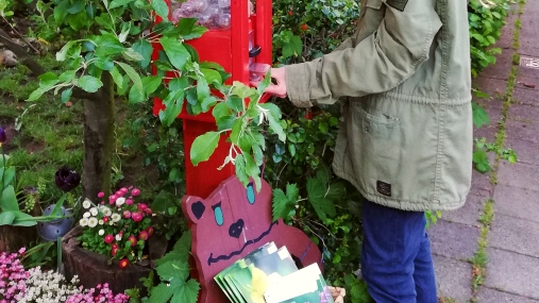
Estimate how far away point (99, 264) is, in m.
2.387
